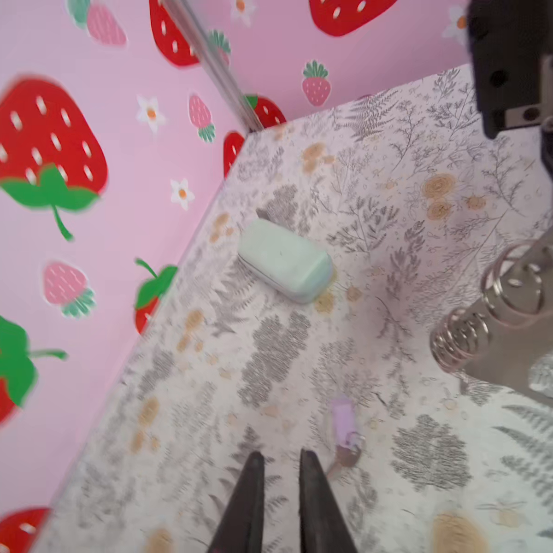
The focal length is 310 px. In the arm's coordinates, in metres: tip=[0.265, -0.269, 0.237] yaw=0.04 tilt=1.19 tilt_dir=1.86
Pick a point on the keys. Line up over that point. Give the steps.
Keys: at (344, 420)
Where the gripper would land: (428, 512)
Offset right in the picture ≈ -0.061 m
Offset up in the picture ≈ 0.077 m
Picture right, in the arm's axes = (cos(yaw), sin(yaw)) = (cos(0.04), sin(0.04)) = (0.999, 0.040)
Picture up, in the arm's axes = (-sin(yaw), cos(yaw)) = (-0.040, 0.999)
Move = offset right · picture right + offset up · picture up = -0.061 · (0.999, 0.040) + 0.077 · (-0.040, 0.999) = (-0.064, 0.074) m
Target = tip + move = (0.265, -0.269) + (-0.064, 0.074) = (0.201, -0.195) m
Length of the move = √((-0.064)² + 0.074²) = 0.098 m
Lined up before the move (within 0.02 m)? 0.098 ≥ 0.02, so no
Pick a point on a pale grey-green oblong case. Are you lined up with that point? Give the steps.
Pale grey-green oblong case: at (286, 261)
Where the gripper would land: (428, 512)
Offset right in the picture ≈ -0.096 m
Offset up in the picture ≈ 0.260 m
Picture right, in the arm's axes = (cos(yaw), sin(yaw)) = (cos(0.04), sin(0.04)) = (0.999, 0.040)
Picture up, in the arm's axes = (-sin(yaw), cos(yaw)) = (-0.040, 0.999)
Move = offset right · picture right + offset up · picture up = -0.096 · (0.999, 0.040) + 0.260 · (-0.040, 0.999) = (-0.106, 0.256) m
Target = tip + move = (0.265, -0.269) + (-0.106, 0.256) = (0.159, -0.013) m
Length of the move = √((-0.106)² + 0.256²) = 0.277 m
Lined up (within 0.02 m)? 0.277 ≥ 0.02, so no
